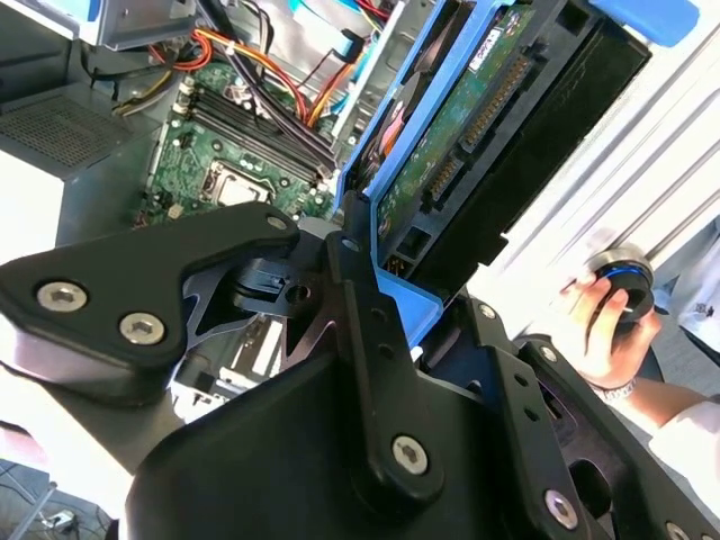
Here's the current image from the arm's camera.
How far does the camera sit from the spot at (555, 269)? ~49.5 cm.
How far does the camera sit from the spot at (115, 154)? ~37.9 cm.
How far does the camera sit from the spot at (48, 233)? ~34.6 cm.
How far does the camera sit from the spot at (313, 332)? ~10.2 cm.
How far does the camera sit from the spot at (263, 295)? ~10.9 cm.
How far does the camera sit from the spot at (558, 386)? ~11.0 cm.
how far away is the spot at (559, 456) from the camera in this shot ~7.9 cm.
